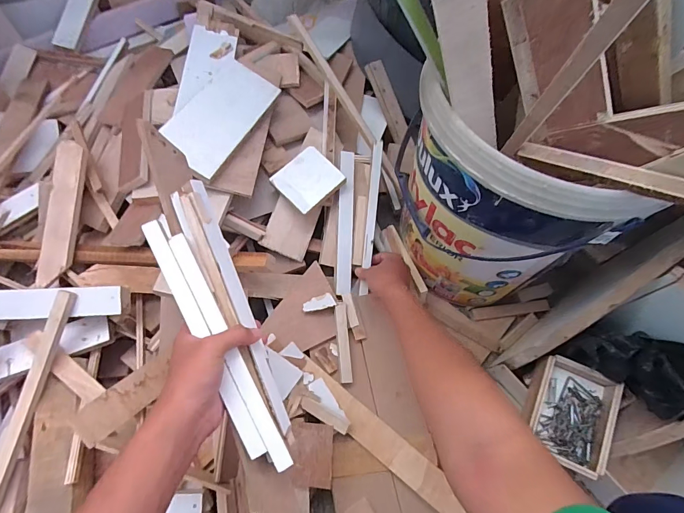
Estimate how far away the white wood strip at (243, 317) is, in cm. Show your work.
Endpoints: (189, 184), (288, 432)
Real size ~ 28.6 cm
Size in the image = sqrt((288 - 189)**2 + (432 - 184)**2) = 267 px
Focal length ~ 370 px
Depth = focal length * real size / size in the image = 370 * 28.6 / 267 = 39.6 cm
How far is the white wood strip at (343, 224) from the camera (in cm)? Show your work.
Endpoints: (348, 152), (342, 296)
Real size ~ 24.9 cm
Size in the image = sqrt((348 - 342)**2 + (296 - 152)**2) = 144 px
Depth = focal length * real size / size in the image = 370 * 24.9 / 144 = 64.0 cm
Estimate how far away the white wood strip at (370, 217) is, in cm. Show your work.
Endpoints: (378, 141), (364, 294)
Real size ~ 26.8 cm
Size in the image = sqrt((378 - 364)**2 + (294 - 141)**2) = 154 px
Depth = focal length * real size / size in the image = 370 * 26.8 / 154 = 64.4 cm
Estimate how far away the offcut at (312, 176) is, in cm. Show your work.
Endpoints: (285, 198), (329, 160)
Real size ~ 9.8 cm
Size in the image = sqrt((329 - 285)**2 + (198 - 160)**2) = 58 px
Depth = focal length * real size / size in the image = 370 * 9.8 / 58 = 62.5 cm
